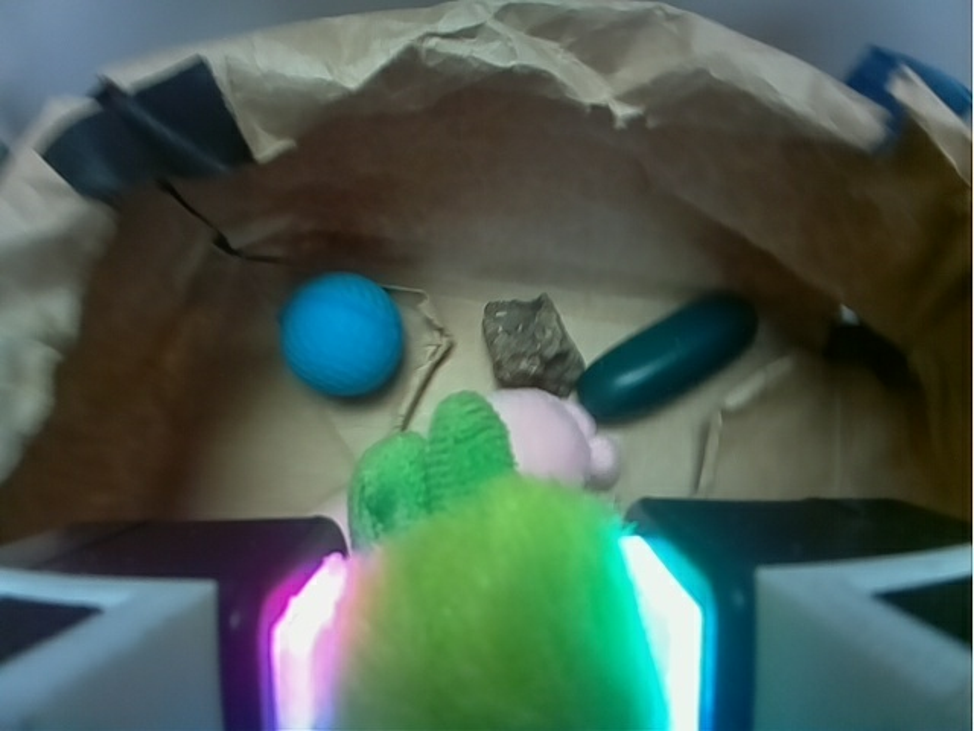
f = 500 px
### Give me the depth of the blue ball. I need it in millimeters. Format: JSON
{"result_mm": 162}

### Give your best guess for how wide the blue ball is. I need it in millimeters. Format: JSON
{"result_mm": 41}

